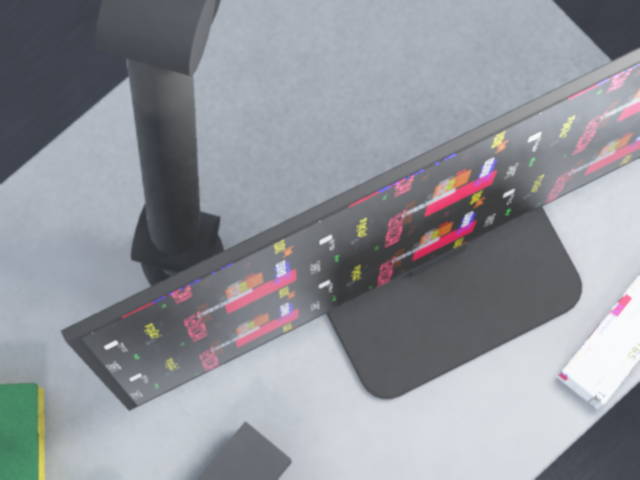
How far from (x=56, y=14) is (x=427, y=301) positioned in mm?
950

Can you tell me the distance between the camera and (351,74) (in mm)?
1598

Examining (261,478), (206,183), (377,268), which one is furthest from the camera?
(206,183)

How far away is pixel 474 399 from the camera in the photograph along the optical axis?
153.4 centimetres

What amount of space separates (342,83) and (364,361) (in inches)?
10.33

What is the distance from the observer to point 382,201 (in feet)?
3.687

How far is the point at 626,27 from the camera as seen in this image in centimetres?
229.9

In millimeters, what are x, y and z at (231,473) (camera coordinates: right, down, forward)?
(-76, 201, 1479)

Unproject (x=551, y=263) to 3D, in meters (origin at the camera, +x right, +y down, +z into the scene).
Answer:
(0.209, 0.021, 1.551)

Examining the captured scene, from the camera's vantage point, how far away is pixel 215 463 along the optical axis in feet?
4.859

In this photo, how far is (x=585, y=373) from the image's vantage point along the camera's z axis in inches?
59.08

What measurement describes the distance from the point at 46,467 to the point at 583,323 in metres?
0.496

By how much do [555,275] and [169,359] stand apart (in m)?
0.420

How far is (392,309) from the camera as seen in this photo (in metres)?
1.541

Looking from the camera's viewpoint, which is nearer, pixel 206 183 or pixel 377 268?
pixel 377 268

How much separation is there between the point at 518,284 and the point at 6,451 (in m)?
0.475

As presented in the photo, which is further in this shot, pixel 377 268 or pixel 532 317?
pixel 532 317

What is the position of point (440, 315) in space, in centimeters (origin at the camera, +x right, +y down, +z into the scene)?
(10.8, 6.8, 154.0)

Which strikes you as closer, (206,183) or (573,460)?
(206,183)

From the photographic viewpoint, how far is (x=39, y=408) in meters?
1.502

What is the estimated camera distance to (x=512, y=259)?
1.551 m

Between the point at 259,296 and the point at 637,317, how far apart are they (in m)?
0.431

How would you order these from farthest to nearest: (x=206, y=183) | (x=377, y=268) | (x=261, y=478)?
(x=206, y=183) > (x=261, y=478) > (x=377, y=268)
